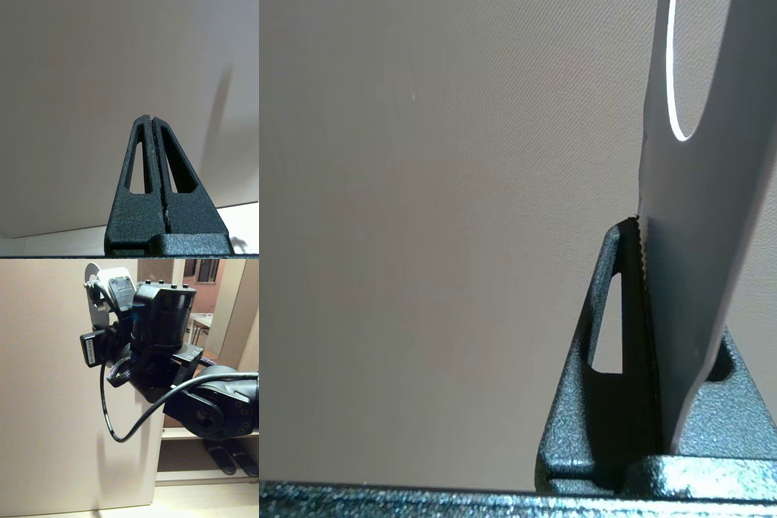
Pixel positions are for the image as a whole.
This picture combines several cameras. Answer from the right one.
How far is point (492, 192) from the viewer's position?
0.895 feet

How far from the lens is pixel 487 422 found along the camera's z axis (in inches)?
15.36

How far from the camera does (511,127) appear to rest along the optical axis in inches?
9.66

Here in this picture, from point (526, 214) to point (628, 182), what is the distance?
0.067 m

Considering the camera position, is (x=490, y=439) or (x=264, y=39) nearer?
(x=264, y=39)

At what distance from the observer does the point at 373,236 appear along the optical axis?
36.1cm

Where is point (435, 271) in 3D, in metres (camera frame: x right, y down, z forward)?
(-0.056, 0.009, 0.338)

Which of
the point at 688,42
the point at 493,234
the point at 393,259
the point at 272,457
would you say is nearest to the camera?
the point at 688,42

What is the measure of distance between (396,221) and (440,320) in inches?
3.16

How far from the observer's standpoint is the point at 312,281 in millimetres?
445

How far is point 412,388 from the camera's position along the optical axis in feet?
1.425

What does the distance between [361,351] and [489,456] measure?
15.2 cm

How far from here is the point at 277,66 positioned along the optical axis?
333 mm

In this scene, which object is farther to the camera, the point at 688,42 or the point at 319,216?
the point at 319,216

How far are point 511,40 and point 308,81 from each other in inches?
6.47

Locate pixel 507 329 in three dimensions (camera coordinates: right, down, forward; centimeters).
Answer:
(-0.6, 4.8, 32.1)

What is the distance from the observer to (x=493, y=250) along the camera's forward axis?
0.294 m
